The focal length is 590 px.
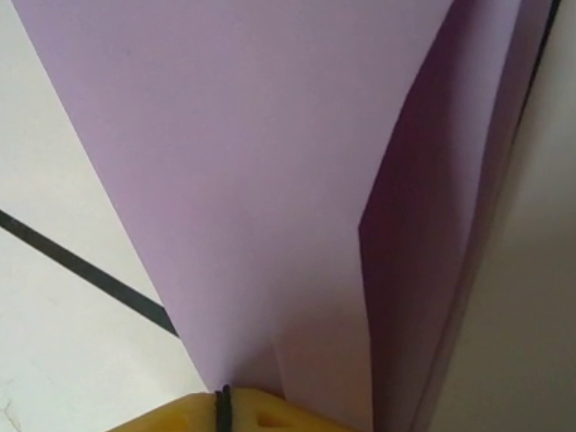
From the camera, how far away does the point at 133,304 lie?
0.339 ft

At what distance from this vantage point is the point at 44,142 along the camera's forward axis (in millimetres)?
108

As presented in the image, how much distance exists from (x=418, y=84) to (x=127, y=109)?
0.047 m

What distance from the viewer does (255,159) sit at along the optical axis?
0.266ft

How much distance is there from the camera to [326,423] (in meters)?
0.080

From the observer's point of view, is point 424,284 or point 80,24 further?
point 80,24

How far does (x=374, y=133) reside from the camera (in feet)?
0.235

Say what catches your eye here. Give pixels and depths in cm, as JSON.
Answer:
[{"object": "sheet", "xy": [258, 66], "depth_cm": 7.8}]

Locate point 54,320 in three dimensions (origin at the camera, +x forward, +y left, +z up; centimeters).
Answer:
(11.8, 4.8, -2.2)

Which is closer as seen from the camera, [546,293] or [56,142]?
[546,293]

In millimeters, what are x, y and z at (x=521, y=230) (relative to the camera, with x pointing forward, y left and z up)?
(67, -25, -2)

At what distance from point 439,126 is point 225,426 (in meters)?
0.046

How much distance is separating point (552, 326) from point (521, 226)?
1.1cm

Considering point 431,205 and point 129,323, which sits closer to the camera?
point 431,205

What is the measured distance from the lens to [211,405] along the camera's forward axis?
0.084m

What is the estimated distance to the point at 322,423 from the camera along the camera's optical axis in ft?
0.262

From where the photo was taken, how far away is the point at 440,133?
0.068 meters

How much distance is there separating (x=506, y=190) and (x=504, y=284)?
0.42 inches
